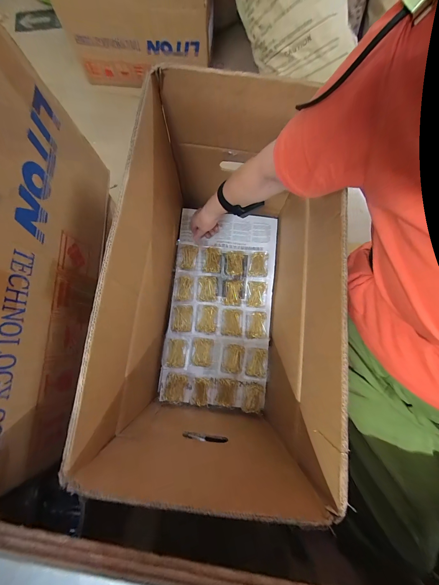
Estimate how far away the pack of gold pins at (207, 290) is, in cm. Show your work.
Endpoints: (207, 276), (207, 301)
True size: about 7.3 cm
Apparent size = 301 - 276 = 25 px
Focal length: about 240 px
Distance = focal length * true size / apparent size = 240 * 7.3 / 25 = 70.1 cm
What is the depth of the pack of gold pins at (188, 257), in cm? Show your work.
Endpoints: (187, 244), (187, 270)
True size: about 7.7 cm
Apparent size = 270 - 244 = 26 px
Distance = focal length * true size / apparent size = 240 * 7.7 / 26 = 71.1 cm
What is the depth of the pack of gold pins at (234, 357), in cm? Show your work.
Endpoints: (235, 344), (230, 374)
True size: about 8.1 cm
Apparent size = sqrt((235 - 230)^2 + (374 - 344)^2) = 30 px
Distance = focal length * true size / apparent size = 240 * 8.1 / 30 = 64.8 cm
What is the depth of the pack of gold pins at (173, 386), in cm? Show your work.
Endpoints: (173, 372), (173, 403)
True size: about 8.3 cm
Apparent size = 403 - 372 = 31 px
Distance = focal length * true size / apparent size = 240 * 8.3 / 31 = 64.3 cm
